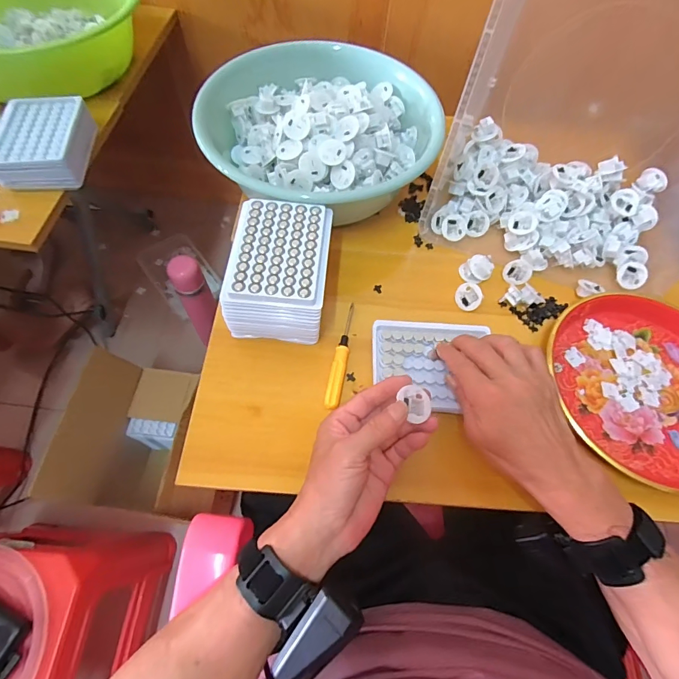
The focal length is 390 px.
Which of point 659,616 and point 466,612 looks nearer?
point 659,616

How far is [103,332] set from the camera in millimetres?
913

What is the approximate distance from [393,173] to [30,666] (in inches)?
28.22

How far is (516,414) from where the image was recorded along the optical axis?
0.339m

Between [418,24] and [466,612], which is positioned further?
[418,24]

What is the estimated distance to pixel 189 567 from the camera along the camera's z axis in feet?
1.135

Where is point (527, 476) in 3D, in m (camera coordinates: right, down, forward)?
(0.159, 0.116, 0.333)

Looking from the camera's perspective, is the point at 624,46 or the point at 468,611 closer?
the point at 468,611

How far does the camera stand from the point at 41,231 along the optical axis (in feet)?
1.602

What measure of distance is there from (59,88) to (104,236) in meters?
0.464

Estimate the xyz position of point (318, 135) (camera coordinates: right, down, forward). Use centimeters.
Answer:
(-2.4, -23.8, 46.1)

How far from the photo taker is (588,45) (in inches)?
18.16

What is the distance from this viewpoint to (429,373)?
0.416 m

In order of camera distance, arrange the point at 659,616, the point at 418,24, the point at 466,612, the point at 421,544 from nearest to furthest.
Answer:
1. the point at 659,616
2. the point at 466,612
3. the point at 421,544
4. the point at 418,24

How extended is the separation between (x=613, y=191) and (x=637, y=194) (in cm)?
2.7

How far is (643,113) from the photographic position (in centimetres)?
47.0

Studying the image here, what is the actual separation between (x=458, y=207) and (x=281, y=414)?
1.129ft

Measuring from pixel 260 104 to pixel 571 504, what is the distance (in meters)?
0.538

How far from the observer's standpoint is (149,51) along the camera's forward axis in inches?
24.51

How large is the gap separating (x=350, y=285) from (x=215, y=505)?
45.5cm

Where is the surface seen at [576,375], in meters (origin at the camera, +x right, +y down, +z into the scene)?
(0.265, 0.041, 0.441)

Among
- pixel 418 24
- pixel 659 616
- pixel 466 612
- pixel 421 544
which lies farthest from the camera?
pixel 418 24

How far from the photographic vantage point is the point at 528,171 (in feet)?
1.650
